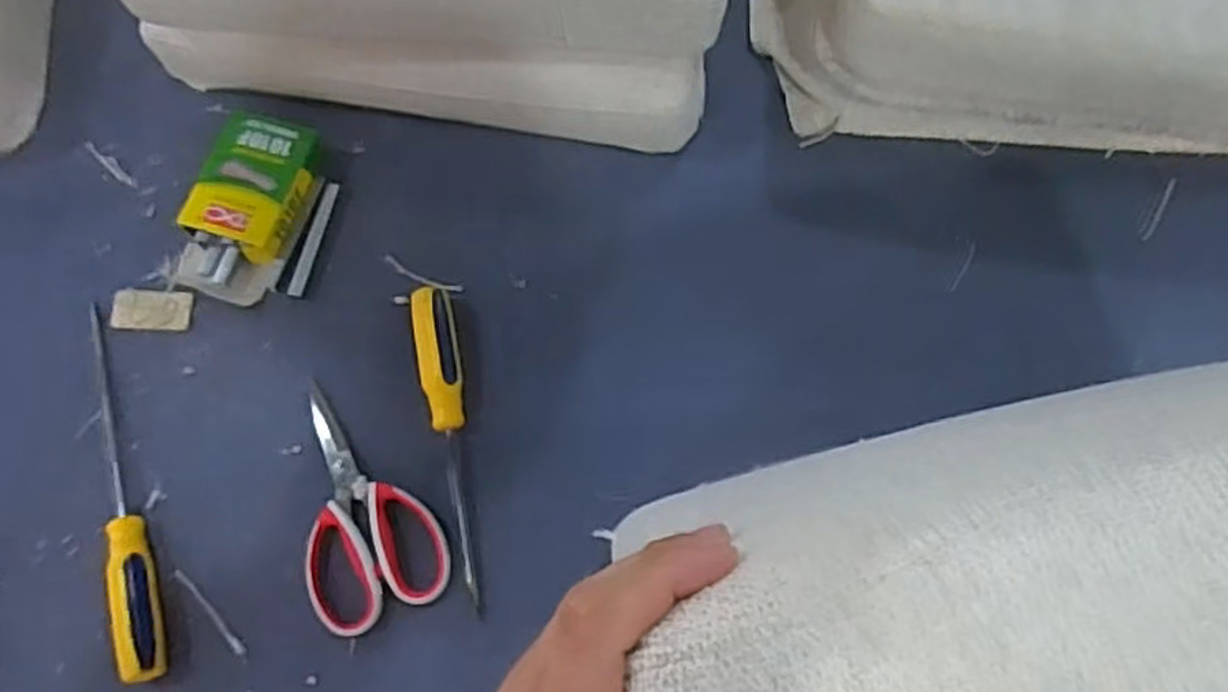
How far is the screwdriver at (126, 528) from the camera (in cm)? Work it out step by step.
Edge pixels: (95, 302), (143, 681)
Physical span across the line of sight ≈ 28.0 cm
Apparent span = √((143 - 95)² + (681 - 302)²) = 382 px
Focal length ≈ 900 px
Distance from the camera = focal length × physical span / apparent span = 900 × 28.0 / 382 = 66.0 cm
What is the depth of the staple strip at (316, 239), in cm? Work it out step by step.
Edge pixels: (335, 182), (293, 297)
Physical span across the line of sight ≈ 10.0 cm
Apparent span = √((335 - 293)² + (297 - 182)²) = 122 px
Distance from the camera = focal length × physical span / apparent span = 900 × 10.0 / 122 = 73.8 cm
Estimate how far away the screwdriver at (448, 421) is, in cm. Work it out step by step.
Edge pixels: (428, 286), (477, 612)
Physical span across the line of sight ≈ 24.5 cm
Apparent span = √((477 - 428)² + (612 - 286)²) = 330 px
Distance from the camera = focal length × physical span / apparent span = 900 × 24.5 / 330 = 66.8 cm
